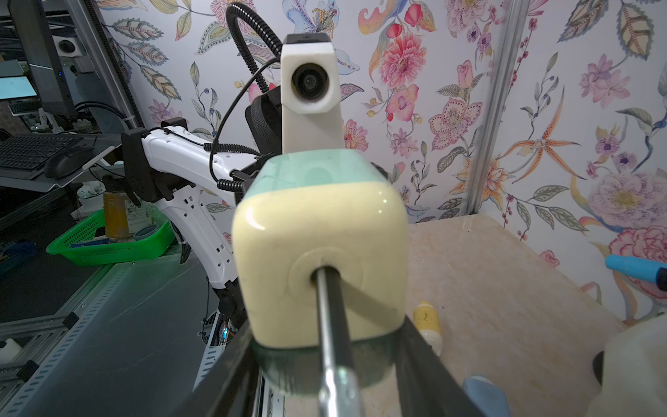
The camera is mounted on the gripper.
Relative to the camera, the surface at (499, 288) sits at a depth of 0.584 m.
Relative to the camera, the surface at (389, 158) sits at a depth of 0.781 m.
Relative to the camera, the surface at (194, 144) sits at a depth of 0.333 m.
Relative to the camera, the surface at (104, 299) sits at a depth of 0.676 m.
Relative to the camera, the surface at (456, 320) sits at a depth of 0.526 m.
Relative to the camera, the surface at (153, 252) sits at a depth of 0.785 m.
